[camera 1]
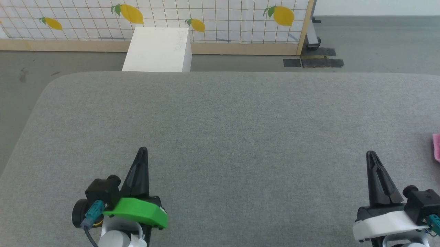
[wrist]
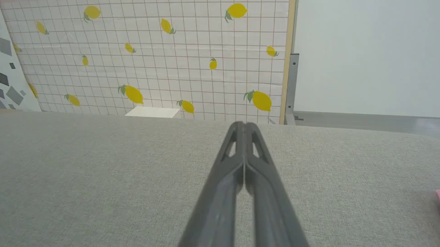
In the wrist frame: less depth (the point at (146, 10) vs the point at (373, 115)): The point at (146, 10).
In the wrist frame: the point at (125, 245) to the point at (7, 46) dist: 134 centimetres.
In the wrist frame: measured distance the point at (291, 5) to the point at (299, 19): 17 centimetres.
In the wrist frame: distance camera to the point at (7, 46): 107 centimetres.
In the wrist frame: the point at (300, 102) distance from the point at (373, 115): 35 centimetres.
